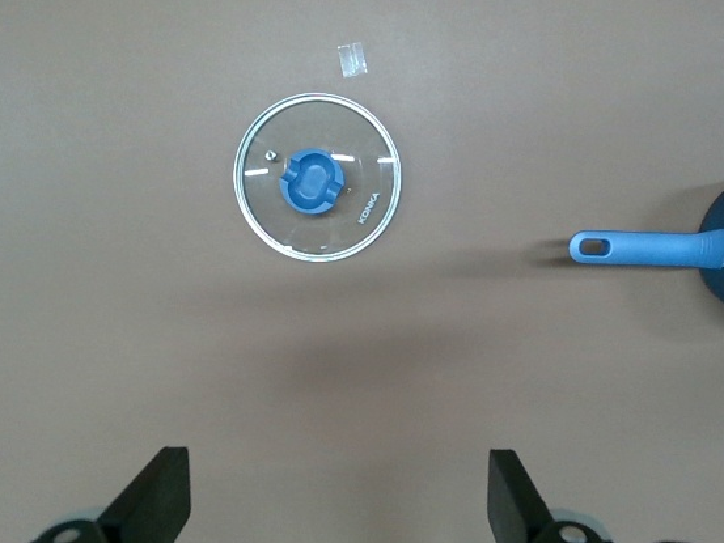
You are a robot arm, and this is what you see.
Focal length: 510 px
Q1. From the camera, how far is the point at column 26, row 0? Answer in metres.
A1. 0.496 m

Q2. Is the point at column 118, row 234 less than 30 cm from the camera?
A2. no

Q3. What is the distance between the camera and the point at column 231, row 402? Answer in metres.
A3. 0.577 m

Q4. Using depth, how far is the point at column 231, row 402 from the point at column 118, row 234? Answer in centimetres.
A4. 22.0 cm

